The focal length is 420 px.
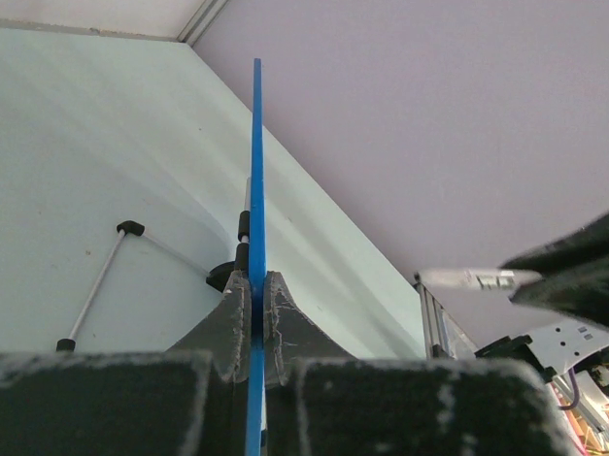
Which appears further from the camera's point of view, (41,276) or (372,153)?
(372,153)

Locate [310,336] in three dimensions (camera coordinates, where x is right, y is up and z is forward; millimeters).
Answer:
(1, -22, 87)

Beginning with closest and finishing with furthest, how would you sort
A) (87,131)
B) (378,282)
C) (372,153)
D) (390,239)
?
(87,131) → (378,282) → (372,153) → (390,239)

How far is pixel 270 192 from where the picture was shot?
0.67m

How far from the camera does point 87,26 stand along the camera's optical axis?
0.56 metres

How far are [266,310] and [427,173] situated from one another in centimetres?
80.8

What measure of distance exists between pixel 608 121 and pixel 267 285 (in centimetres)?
87.3

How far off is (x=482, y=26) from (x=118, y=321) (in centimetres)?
76.4

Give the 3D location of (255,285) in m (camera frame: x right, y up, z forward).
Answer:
(-0.015, -0.017, 0.124)

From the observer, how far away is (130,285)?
0.33 m

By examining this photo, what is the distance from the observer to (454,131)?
825mm

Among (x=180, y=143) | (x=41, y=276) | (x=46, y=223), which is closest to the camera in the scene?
(x=41, y=276)

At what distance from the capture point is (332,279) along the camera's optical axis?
642 millimetres

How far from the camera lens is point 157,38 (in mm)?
747

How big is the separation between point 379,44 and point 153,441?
85.3 centimetres

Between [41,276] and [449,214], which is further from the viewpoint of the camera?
[449,214]

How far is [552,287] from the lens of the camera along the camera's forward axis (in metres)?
0.24

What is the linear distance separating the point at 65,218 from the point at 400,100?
2.189 feet

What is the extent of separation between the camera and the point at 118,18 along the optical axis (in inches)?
23.80

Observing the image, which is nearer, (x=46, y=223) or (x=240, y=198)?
(x=46, y=223)

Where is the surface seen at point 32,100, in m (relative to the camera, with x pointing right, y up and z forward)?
(-0.261, 0.123, 0.376)

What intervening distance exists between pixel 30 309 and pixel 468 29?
2.609 ft

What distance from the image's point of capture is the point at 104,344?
28.2 cm
